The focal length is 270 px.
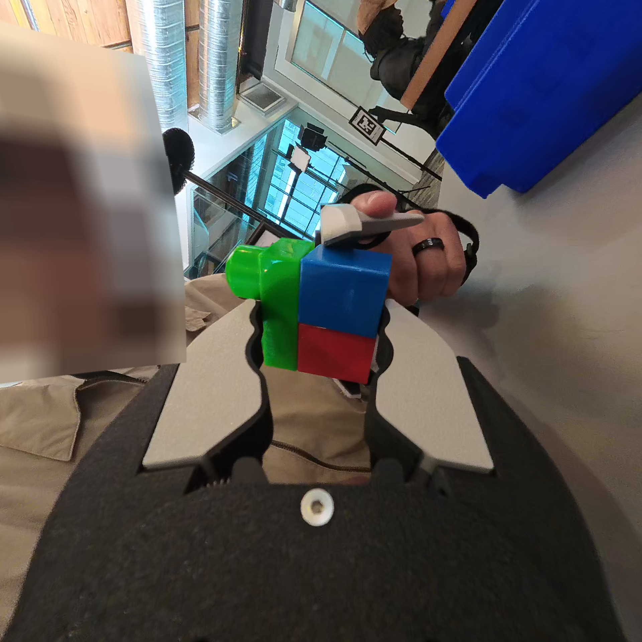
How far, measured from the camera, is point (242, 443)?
0.221ft

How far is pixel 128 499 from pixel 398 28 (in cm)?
188.6

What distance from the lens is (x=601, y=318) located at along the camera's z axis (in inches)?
5.58

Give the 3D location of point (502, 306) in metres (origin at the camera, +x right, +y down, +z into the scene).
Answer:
(0.143, -0.011, 0.213)

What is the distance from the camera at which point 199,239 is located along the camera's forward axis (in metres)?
4.02

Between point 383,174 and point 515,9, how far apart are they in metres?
5.02

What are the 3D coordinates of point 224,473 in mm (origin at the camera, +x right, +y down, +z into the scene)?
(-24, 37, 66)

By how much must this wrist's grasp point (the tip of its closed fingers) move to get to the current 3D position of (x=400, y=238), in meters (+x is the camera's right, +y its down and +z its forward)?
(0.058, -0.050, 0.050)

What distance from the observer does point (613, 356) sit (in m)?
0.13

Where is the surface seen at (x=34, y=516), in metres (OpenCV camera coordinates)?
(-0.260, 0.177, 0.245)

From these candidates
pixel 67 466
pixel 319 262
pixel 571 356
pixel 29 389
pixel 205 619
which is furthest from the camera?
pixel 29 389

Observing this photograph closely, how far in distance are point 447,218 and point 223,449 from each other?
0.21 metres

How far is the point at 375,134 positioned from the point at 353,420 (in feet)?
8.96

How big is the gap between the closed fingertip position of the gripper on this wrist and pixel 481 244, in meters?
0.23

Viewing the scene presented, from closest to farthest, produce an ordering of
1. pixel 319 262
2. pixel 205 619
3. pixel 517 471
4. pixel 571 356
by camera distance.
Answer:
1. pixel 205 619
2. pixel 517 471
3. pixel 319 262
4. pixel 571 356

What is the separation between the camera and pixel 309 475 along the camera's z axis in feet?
1.19

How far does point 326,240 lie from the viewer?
12.6 centimetres

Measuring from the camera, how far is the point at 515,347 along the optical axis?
181mm

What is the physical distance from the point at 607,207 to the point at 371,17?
1688 mm

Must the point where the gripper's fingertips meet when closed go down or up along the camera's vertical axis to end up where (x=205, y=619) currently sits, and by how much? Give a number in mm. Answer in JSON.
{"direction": "down", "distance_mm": 51}

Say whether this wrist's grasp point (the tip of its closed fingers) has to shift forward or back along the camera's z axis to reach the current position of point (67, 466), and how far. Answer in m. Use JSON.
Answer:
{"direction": "forward", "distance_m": 0.136}

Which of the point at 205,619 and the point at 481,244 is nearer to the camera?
the point at 205,619

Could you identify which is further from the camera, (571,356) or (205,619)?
(571,356)

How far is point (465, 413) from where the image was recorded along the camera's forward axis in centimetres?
7.1

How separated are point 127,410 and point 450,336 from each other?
25.2 cm

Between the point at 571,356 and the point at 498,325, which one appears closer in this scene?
the point at 571,356

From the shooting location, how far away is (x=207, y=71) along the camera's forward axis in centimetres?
289.8
